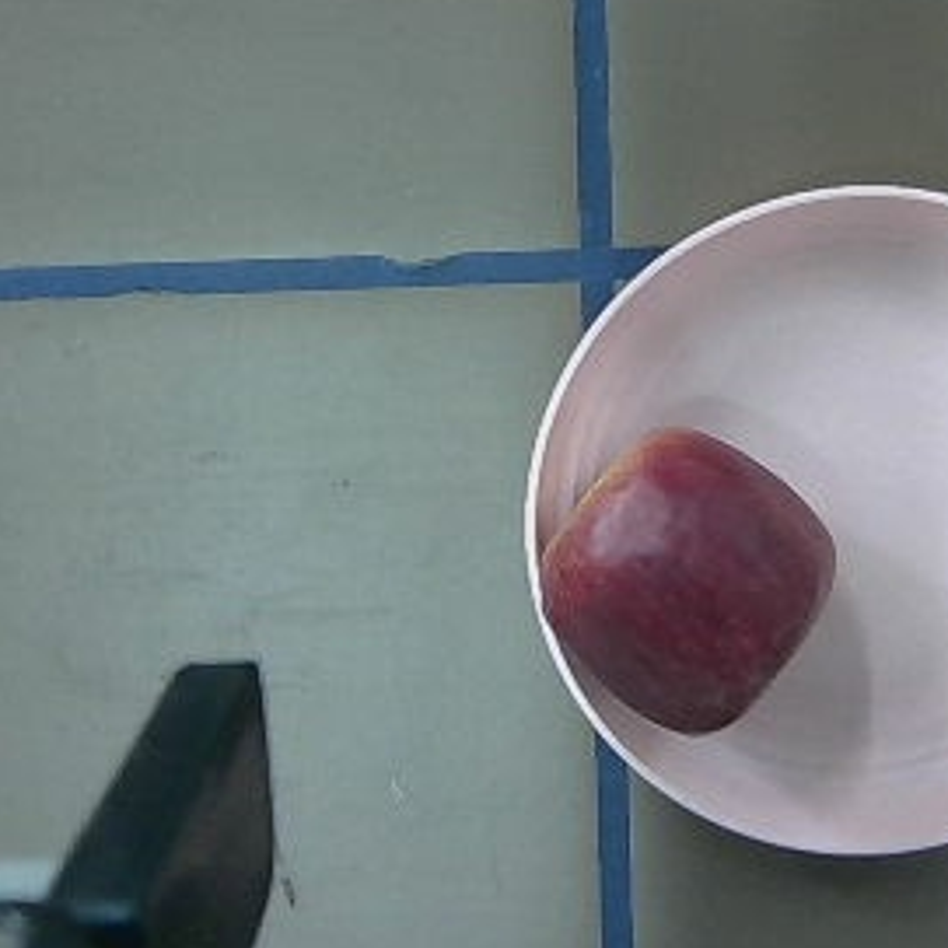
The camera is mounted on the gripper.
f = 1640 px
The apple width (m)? 0.068m
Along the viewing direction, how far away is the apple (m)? 0.422m
